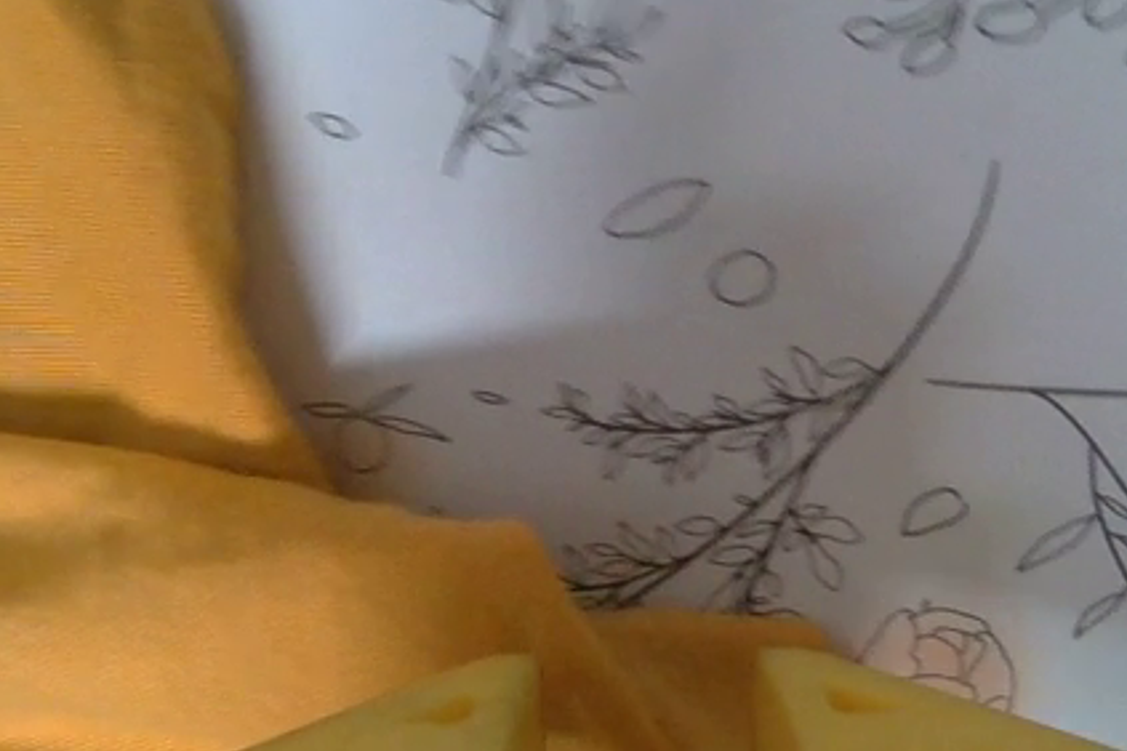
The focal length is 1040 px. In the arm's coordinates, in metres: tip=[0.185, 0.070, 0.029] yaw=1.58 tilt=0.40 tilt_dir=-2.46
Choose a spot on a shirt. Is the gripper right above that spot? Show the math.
Shirt: pixel (17, 571)
Where the gripper would land: (688, 622)
Gap right in the image: about -0.078 m
Gap up in the image: about 0.003 m
Image right, in the arm's axes = (cos(yaw), sin(yaw)) = (cos(1.58), sin(1.58)) = (-0.009, 1.000)
Image up, in the arm's axes = (-sin(yaw), cos(yaw)) = (-1.000, -0.009)
Move = gap right * image right + gap up * image up = -0.078 * (-0.009, 1.000) + 0.003 * (-1.000, -0.009) = (-0.002, -0.078) m
New position = tip + move = (0.185, 0.070) + (-0.002, -0.078) = (0.183, -0.008) m
Distance to move = sqrt((-0.002)^2 + (-0.078)^2) = 0.078 m
Lined up (within 0.02 m)? 0.078 >= 0.02, so no
